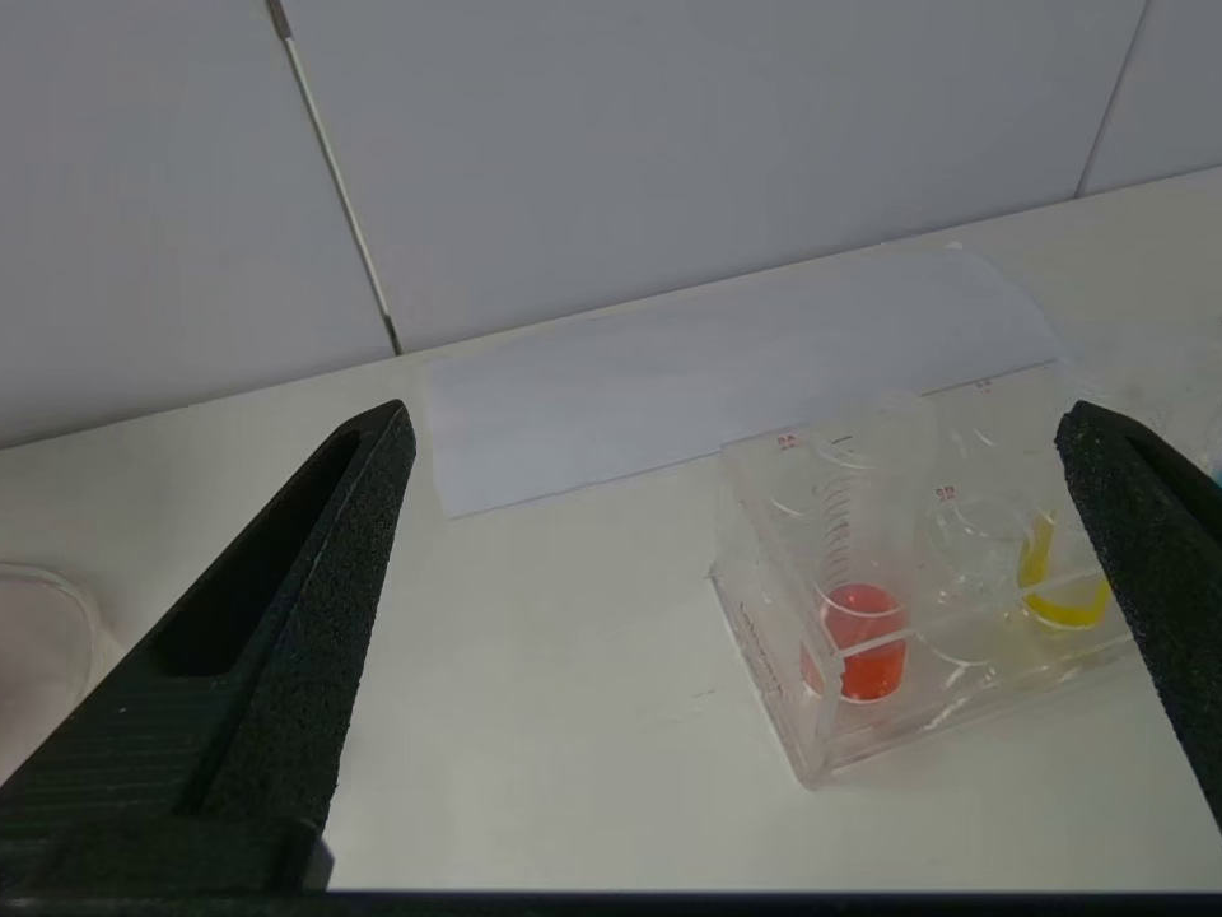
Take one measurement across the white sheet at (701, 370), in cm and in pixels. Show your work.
True size ≈ 30.7 cm
Edge pixels: (433, 442), (1015, 287)
Apparent size = √((1015 − 433)² + (442 − 287)²) = 602 px
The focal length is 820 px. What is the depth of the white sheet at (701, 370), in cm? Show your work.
Distance = focal length × true size ÷ apparent size = 820 × 30.7 ÷ 602 = 41.8 cm
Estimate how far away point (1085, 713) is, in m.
0.281
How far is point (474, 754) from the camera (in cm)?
27.9
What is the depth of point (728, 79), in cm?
37.1
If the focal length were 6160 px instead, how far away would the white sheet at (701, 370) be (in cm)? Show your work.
Distance = focal length × true size ÷ apparent size = 6160 × 30.7 ÷ 602 = 314.1 cm
